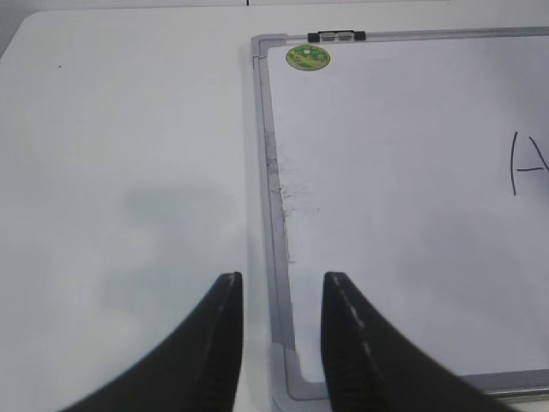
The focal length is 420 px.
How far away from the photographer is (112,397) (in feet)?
0.21

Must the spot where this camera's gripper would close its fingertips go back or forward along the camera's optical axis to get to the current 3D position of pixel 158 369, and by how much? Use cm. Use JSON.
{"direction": "back", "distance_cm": 4.8}

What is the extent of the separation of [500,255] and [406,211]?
0.08m

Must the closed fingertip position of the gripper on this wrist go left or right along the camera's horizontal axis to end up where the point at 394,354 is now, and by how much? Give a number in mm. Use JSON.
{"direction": "right", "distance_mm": 19}

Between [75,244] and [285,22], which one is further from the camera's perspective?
[285,22]

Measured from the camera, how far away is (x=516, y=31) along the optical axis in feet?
1.86

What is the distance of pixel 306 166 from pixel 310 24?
26.2 cm

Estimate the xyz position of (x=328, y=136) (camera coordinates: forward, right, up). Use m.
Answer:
(0.444, 0.057, 0.059)

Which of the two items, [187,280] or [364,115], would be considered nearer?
[187,280]

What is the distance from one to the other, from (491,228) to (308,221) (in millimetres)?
159

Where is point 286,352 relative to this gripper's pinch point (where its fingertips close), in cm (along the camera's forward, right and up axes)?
(18.2, 0.5, -7.9)

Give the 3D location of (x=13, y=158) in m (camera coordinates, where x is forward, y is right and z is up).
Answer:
(0.426, -0.261, 0.034)

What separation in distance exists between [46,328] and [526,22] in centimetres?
66.8

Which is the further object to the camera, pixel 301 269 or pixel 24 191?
pixel 24 191

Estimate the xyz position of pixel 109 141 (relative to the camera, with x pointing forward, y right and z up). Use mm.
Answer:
(442, -172, 53)

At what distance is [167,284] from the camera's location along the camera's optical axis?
13.39 inches

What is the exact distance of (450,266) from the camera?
34.8cm

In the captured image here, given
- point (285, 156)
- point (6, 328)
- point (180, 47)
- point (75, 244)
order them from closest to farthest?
point (6, 328) → point (75, 244) → point (285, 156) → point (180, 47)

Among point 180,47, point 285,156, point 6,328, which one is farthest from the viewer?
point 180,47

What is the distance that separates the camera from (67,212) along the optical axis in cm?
38.5

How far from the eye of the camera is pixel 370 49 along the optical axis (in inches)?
21.36

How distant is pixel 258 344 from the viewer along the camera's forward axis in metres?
0.31

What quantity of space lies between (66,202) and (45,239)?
0.04m

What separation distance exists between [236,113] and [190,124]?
5.2 centimetres

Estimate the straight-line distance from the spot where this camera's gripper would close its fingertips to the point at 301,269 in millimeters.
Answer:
229

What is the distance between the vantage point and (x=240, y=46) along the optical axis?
1.805 feet

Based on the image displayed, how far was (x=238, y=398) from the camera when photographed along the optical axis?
0.29 meters
